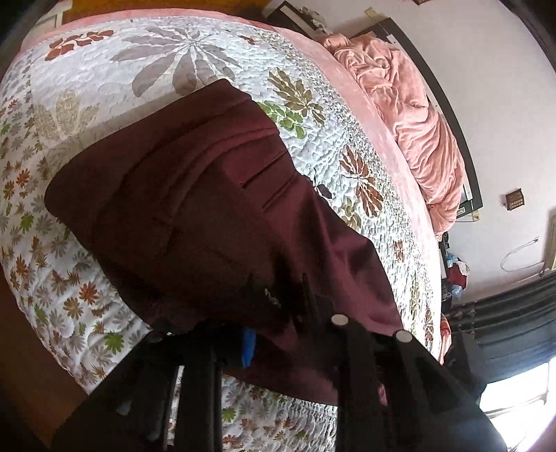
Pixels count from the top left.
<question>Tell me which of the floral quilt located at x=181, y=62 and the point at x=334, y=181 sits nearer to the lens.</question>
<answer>The floral quilt located at x=181, y=62</answer>
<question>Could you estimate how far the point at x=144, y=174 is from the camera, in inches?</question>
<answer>4.7in</answer>
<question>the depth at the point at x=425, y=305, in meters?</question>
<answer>0.582m</answer>
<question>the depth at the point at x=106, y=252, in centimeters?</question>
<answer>9.7cm</answer>
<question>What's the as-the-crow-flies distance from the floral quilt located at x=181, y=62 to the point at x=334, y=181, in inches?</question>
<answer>10.6in</answer>
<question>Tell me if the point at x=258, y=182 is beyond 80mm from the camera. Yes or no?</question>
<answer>Yes</answer>
